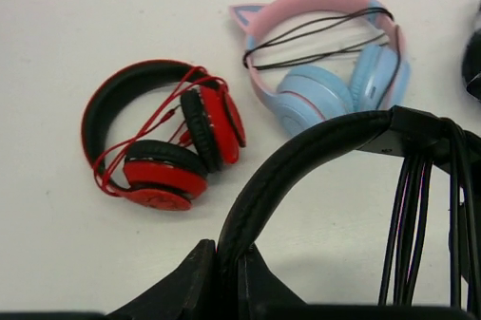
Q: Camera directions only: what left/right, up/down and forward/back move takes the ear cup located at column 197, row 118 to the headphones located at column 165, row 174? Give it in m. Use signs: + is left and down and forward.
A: (0.028, 0.054, -0.008)
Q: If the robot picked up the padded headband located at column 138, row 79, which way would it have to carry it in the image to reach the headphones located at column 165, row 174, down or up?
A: down
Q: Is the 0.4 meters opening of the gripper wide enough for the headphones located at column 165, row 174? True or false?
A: true
